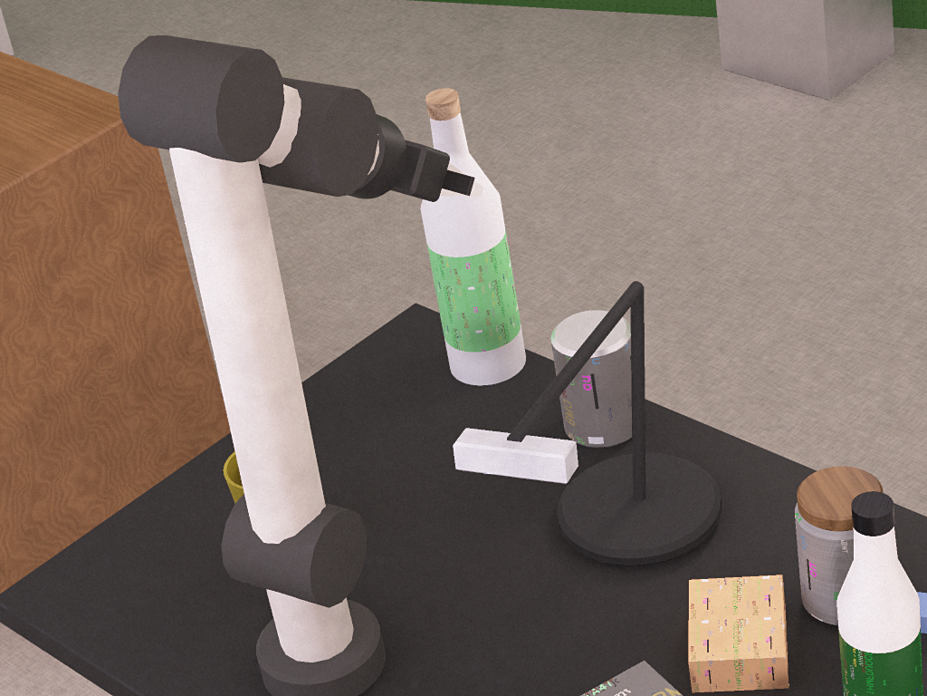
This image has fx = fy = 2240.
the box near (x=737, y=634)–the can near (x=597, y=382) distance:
0.32 m
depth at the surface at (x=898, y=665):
1.65 m
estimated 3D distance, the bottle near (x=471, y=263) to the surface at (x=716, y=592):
0.44 m
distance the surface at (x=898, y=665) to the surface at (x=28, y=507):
1.86 m
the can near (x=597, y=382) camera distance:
2.03 m
